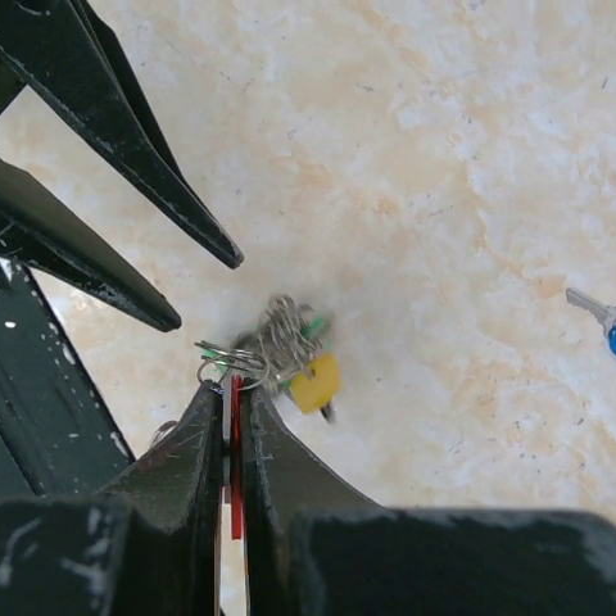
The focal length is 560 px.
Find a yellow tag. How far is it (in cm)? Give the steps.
Pixel: (316, 385)
Endpoints: (296, 403), (337, 365)
Span in pixels = sqrt((337 - 296)**2 + (403 - 365)**2) = 56 px
Physical span ~ 3.5 cm
Distance from the camera = focal length * physical span / span in pixels = 560 * 3.5 / 56 = 35.0 cm
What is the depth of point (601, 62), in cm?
33.2
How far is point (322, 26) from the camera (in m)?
0.328
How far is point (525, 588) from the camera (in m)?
0.030
